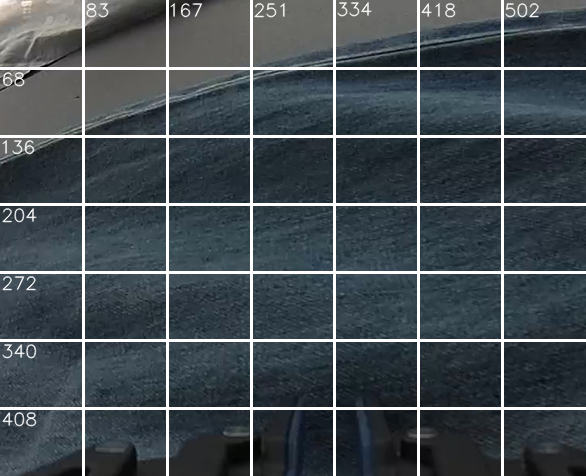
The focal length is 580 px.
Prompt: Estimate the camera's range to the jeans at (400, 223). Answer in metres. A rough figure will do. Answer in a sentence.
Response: From the viewpoint of this photo, the jeans at (400, 223) are 0.20 m away.

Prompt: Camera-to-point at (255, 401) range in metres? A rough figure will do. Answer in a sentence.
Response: The distance between the lens and the point at (255, 401) is 0.17 m.

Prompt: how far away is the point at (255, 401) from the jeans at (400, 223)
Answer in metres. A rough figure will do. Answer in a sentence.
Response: The estimated distance from the point at (255, 401) to the jeans at (400, 223) is 0.08 m.

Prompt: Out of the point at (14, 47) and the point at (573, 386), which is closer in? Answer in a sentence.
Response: Comparing the point at (14, 47) and the point at (573, 386), the smaller distance from the camera belongs to the point at (573, 386).

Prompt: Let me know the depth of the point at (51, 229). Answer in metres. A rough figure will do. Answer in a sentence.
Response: Relative to the camera, the point at (51, 229) sits at a depth of 0.27 m.

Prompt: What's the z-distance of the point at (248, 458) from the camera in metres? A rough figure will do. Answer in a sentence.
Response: Looking through the camera, the point at (248, 458) is about 0.09 m away.

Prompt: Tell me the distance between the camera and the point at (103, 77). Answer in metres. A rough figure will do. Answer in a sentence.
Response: From the lens, the point at (103, 77) is about 0.37 m away.

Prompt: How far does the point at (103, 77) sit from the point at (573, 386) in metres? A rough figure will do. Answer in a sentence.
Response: The Euclidean distance from the point at (573, 386) to the point at (103, 77) measures 0.34 m.

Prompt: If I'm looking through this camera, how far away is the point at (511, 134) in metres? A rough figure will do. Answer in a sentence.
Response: The point at (511, 134) has a depth from the camera of 0.19 m.

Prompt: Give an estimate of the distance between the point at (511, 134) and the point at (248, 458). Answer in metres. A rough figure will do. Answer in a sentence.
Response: The point at (511, 134) and the point at (248, 458) sit about 0.15 m from each other.

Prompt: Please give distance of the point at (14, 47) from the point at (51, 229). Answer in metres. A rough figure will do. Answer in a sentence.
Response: The 3D distance between the point at (14, 47) and the point at (51, 229) comes to 0.25 m.

